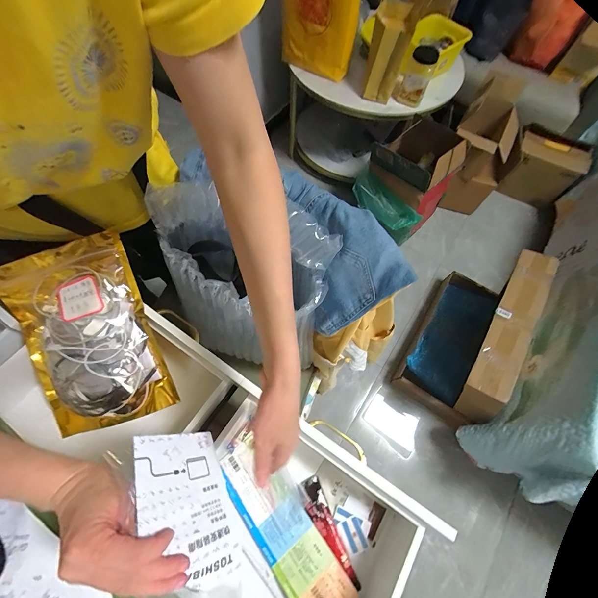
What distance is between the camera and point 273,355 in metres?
0.28

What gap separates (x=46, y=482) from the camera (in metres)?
0.26

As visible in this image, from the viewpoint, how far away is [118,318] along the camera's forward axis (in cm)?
43.5

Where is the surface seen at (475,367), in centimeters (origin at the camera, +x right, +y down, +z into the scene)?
(51.7, 20.1, 83.1)

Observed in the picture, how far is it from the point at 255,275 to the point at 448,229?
1.47m

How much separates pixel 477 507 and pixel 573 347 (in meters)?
0.63

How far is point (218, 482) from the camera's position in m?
0.33

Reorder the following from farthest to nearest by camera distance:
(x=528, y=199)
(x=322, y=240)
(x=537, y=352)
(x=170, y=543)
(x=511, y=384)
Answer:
(x=528, y=199) → (x=537, y=352) → (x=511, y=384) → (x=322, y=240) → (x=170, y=543)

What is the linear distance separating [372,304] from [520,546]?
1134 mm

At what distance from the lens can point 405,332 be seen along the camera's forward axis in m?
1.29

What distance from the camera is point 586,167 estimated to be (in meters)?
1.19

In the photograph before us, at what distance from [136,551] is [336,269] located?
14.42 inches

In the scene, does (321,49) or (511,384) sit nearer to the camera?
(511,384)

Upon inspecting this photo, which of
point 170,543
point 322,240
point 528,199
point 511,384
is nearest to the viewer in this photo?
point 170,543

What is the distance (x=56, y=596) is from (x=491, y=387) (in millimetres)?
932

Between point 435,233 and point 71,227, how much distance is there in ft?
4.83

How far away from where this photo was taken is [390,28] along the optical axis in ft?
3.50

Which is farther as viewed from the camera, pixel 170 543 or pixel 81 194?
pixel 81 194

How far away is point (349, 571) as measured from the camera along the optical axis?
1.320 ft

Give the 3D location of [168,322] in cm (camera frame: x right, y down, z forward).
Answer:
(-20.4, 3.7, 44.6)

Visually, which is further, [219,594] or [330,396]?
[330,396]

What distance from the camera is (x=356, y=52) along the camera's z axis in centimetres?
125.8

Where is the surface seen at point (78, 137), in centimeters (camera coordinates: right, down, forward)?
(-17.7, -12.9, 22.7)
